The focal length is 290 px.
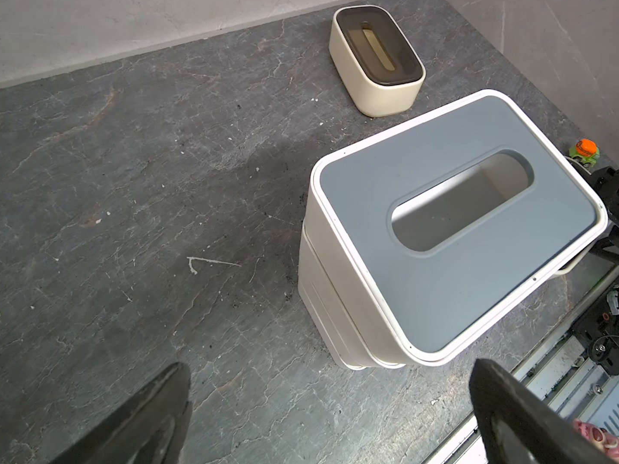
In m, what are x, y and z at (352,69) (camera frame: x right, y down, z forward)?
(0.073, -0.254, 0.468)

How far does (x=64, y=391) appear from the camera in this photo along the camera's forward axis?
0.330 metres

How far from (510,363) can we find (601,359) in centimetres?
12.5

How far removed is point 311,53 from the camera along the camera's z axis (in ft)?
1.809

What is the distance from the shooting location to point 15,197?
0.406 meters

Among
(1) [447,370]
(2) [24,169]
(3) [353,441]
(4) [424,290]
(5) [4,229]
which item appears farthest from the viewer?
(2) [24,169]

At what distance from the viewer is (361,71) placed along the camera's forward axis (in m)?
0.447

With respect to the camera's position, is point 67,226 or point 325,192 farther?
point 67,226

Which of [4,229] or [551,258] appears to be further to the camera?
[4,229]

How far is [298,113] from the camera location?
49.3 centimetres

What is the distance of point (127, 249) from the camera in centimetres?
38.9

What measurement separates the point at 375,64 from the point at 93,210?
0.460 m

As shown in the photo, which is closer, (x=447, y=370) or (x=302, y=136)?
(x=447, y=370)

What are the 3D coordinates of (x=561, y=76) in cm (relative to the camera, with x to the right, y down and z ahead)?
(55.6, -32.0, 58.1)

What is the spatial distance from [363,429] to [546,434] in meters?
0.313

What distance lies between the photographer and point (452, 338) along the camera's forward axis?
0.141 m

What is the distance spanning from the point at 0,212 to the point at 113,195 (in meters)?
0.126

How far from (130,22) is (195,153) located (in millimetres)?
266

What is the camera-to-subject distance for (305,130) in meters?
0.480

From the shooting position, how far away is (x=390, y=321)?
14.2cm

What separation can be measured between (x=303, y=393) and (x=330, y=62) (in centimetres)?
52.3

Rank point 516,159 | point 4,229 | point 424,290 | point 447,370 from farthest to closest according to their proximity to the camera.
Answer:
point 4,229 > point 447,370 > point 516,159 > point 424,290

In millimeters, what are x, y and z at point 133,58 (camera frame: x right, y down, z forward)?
(-300, -279, 509)
